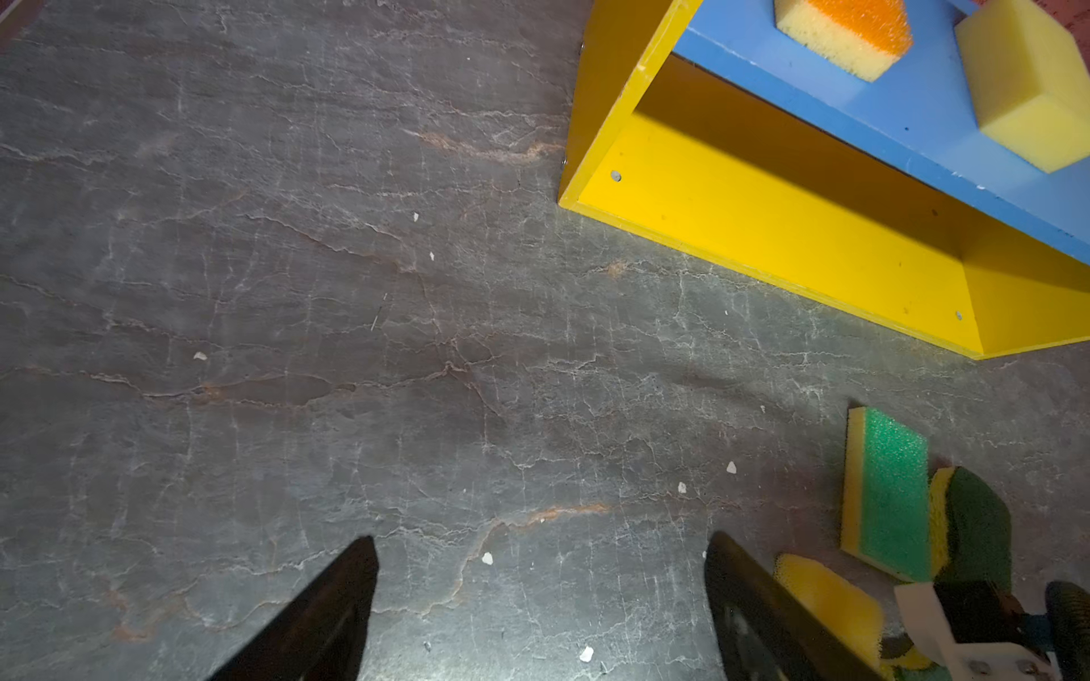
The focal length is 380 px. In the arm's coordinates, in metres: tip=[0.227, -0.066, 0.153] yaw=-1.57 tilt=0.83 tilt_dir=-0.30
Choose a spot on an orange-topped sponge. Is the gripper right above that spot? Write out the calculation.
Orange-topped sponge: pixel (857, 32)
Going straight down, the gripper lands at: (459, 510)
Error right in the image: about 0.169 m
Error up in the image: about 0.221 m
Image right, in the arm's axes = (cos(yaw), sin(yaw)) = (cos(-1.57), sin(-1.57)) = (0.001, -1.000)
Image up, in the arm's axes = (-sin(yaw), cos(yaw)) = (1.000, 0.001)
Move = error right * image right + error up * image up = 0.169 * (0.001, -1.000) + 0.221 * (1.000, 0.001) = (0.221, -0.169) m
New position = tip + move = (0.227, -0.066) + (0.221, -0.169) = (0.448, -0.235) m
Length of the move = sqrt(0.221^2 + (-0.169)^2) = 0.278 m
Lined up (within 0.02 m)? 0.278 >= 0.02, so no
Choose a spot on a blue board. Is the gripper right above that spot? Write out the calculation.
Blue board: pixel (906, 117)
Going straight down, the gripper lands at: (459, 510)
Error right in the image: about 0.227 m
Error up in the image: about 0.203 m
Image right, in the arm's axes = (cos(yaw), sin(yaw)) = (cos(-1.57), sin(-1.57)) = (0.001, -1.000)
Image up, in the arm's axes = (-sin(yaw), cos(yaw)) = (1.000, 0.001)
Move = error right * image right + error up * image up = 0.227 * (0.001, -1.000) + 0.203 * (1.000, 0.001) = (0.203, -0.227) m
New position = tip + move = (0.227, -0.066) + (0.203, -0.227) = (0.430, -0.293) m
Length of the move = sqrt(0.203^2 + (-0.227)^2) = 0.305 m
Lined up (within 0.02 m)? 0.305 >= 0.02, so no
